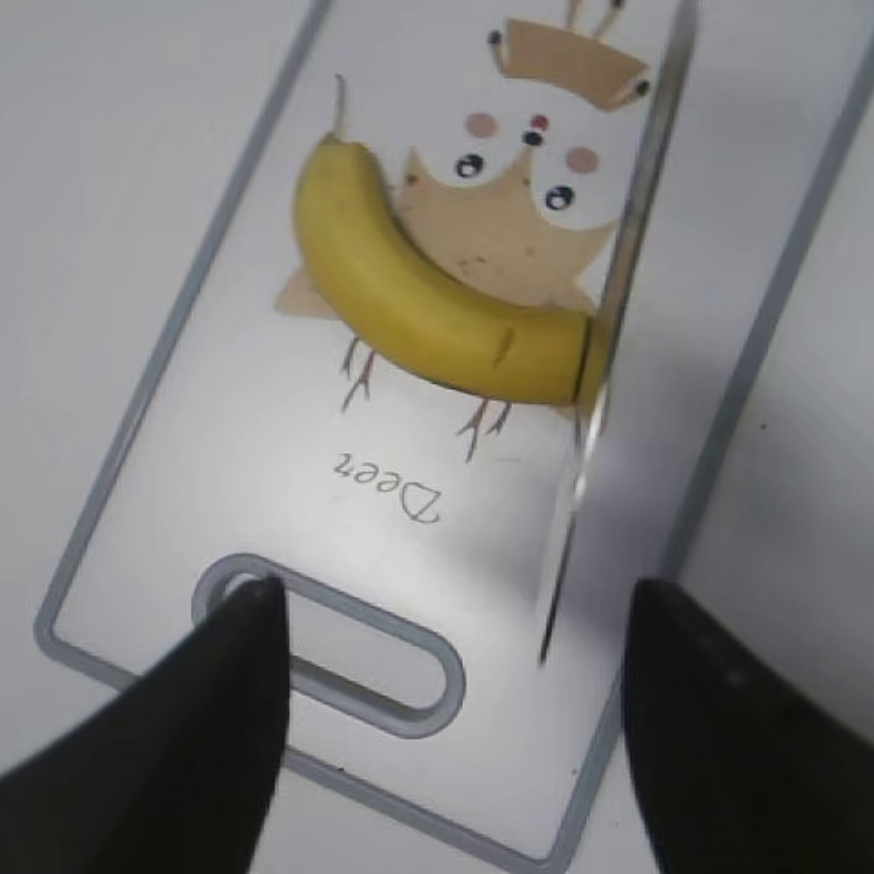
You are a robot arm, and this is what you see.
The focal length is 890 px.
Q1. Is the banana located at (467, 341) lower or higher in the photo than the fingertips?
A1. higher

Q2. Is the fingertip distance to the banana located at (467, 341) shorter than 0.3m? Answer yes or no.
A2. yes

